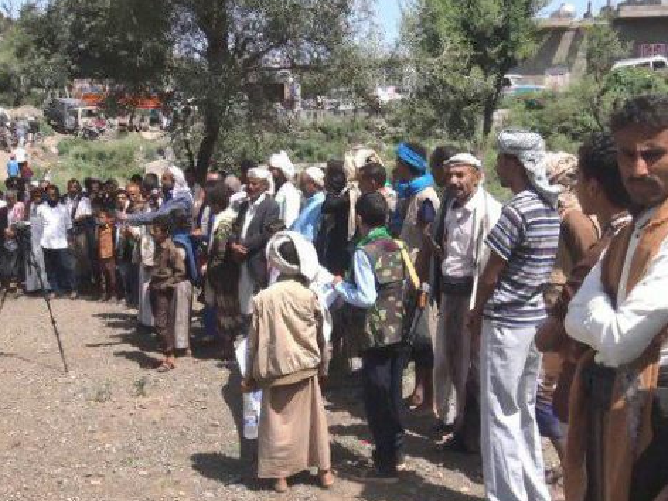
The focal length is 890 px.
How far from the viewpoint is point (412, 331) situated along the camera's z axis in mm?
5288

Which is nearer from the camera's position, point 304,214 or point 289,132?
point 304,214

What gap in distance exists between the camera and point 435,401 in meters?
6.05

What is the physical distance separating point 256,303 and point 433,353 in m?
1.82

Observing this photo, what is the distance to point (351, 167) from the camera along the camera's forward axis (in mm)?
7645

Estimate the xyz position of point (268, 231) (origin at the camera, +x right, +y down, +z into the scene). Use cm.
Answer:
(-54, -16, 730)

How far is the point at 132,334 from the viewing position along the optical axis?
9486 mm

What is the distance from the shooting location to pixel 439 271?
5644 mm

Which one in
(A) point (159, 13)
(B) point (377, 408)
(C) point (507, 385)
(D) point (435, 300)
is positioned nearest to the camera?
(C) point (507, 385)

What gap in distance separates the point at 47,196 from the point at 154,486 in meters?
7.21

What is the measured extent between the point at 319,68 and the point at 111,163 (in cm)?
2284

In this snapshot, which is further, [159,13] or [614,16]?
[614,16]

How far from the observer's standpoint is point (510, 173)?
170 inches

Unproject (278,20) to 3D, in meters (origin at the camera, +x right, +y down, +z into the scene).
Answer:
(-0.69, -2.81, 10.86)

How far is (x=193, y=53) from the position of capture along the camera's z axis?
37.1 feet

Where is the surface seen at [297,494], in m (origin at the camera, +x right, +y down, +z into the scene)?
(-0.21, 1.41, 5.11)

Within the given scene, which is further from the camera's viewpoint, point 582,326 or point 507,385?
point 507,385

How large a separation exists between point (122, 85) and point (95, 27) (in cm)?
84

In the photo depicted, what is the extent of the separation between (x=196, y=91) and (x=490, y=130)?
2701 centimetres

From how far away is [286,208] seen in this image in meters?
7.97

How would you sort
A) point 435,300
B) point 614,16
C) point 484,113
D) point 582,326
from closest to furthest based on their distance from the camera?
1. point 582,326
2. point 435,300
3. point 484,113
4. point 614,16

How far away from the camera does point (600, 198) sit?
3511 mm

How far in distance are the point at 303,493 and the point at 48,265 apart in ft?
25.2
